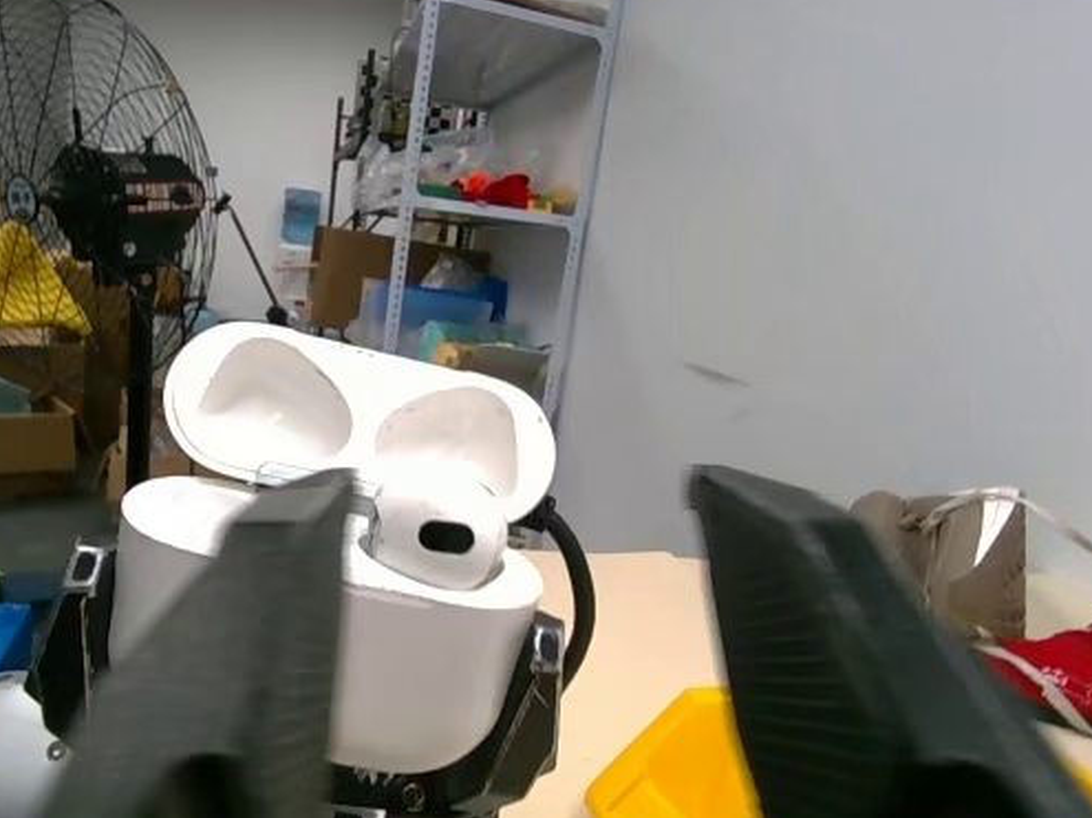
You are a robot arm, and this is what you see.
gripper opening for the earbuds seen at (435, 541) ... 2.4 centimeters.
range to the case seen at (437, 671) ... 15.0 centimeters.
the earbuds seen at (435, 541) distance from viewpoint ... 14.9 centimeters.
